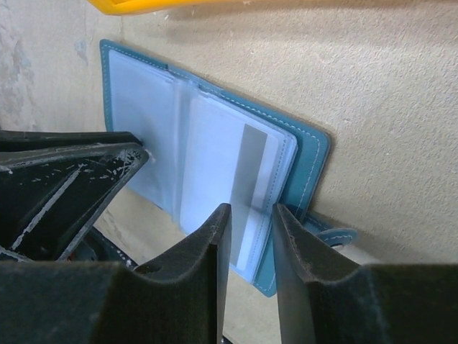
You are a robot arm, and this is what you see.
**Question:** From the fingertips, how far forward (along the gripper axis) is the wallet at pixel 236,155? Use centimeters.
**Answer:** Roughly 2.9 centimeters ahead of the tips.

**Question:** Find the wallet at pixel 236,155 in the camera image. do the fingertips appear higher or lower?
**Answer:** The fingertips are lower in the camera image.

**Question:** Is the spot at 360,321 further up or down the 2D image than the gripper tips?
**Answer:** The spot at 360,321 is further down in the 2D image.

